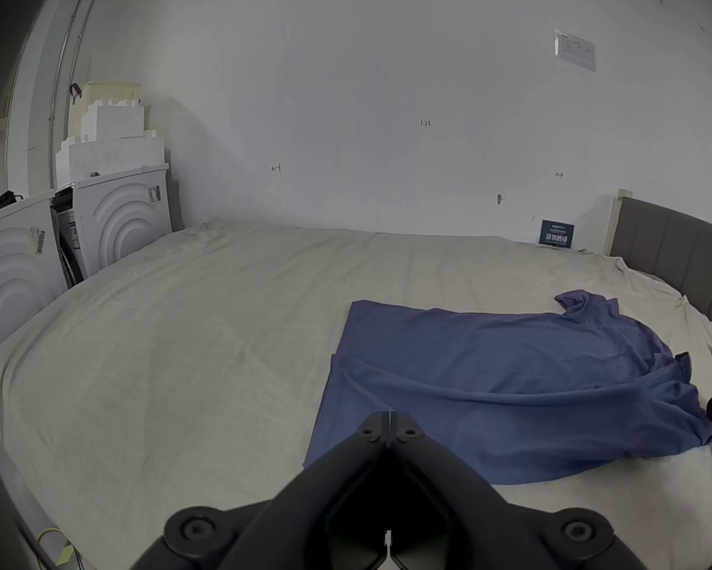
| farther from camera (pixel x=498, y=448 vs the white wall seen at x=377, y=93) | white wall seen at x=377, y=93 |
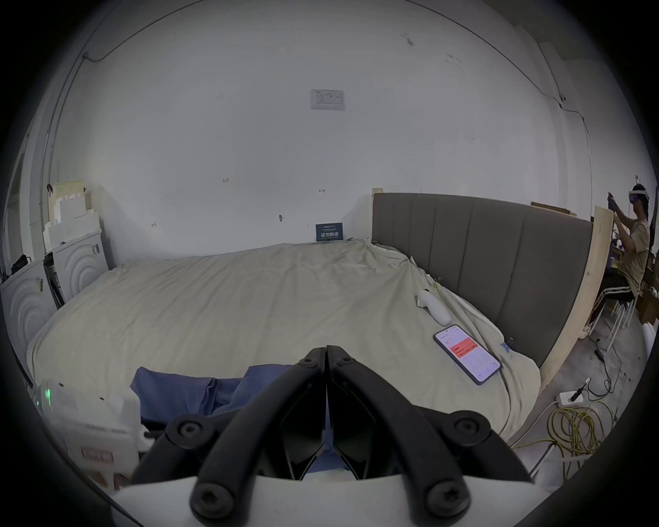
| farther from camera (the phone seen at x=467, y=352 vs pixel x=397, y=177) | pixel x=397, y=177 |
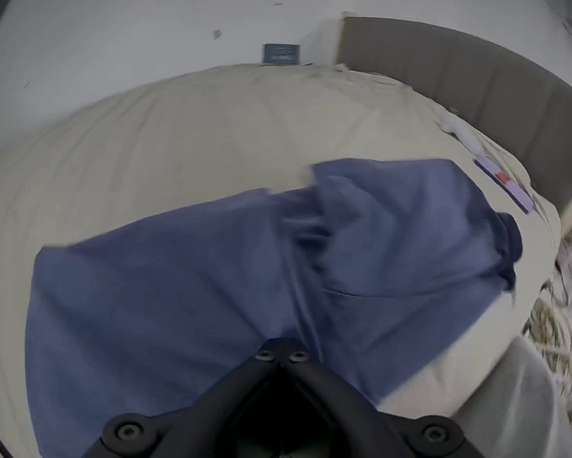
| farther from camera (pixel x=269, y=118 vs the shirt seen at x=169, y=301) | pixel x=269, y=118 |
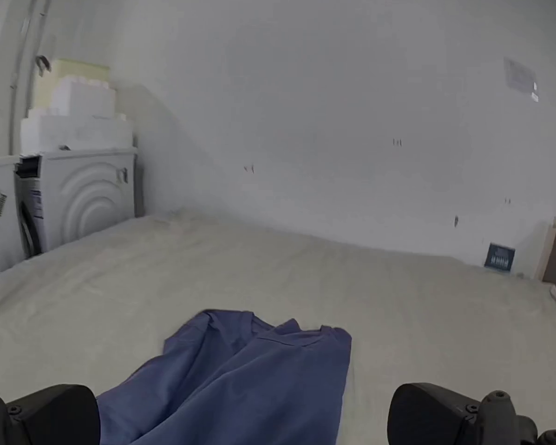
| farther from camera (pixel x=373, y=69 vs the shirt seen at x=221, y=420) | pixel x=373, y=69 |
